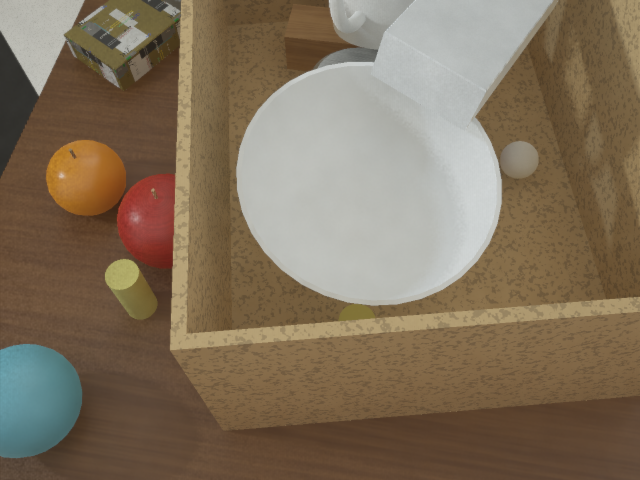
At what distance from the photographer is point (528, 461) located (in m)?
0.449

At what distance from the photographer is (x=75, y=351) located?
494 millimetres

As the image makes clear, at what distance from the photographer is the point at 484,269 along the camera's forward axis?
20.30 inches

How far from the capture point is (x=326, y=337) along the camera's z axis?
316mm

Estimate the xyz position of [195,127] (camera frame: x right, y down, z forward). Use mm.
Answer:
(-75, -68, 396)

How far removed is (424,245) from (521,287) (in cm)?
12.7

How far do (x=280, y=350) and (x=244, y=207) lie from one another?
0.338 feet

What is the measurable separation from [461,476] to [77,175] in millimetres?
356

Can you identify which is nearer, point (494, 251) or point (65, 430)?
point (65, 430)

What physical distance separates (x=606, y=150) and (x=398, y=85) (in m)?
0.174

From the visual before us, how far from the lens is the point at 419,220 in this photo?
1.417 ft

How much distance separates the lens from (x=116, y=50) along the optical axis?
0.600m

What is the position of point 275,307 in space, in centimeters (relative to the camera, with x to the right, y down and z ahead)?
(-3.4, 5.2, 50.4)

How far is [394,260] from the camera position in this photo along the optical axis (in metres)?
0.418

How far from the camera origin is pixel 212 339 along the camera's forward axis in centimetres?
31.6

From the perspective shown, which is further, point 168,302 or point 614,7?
point 168,302

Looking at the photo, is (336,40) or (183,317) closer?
(183,317)
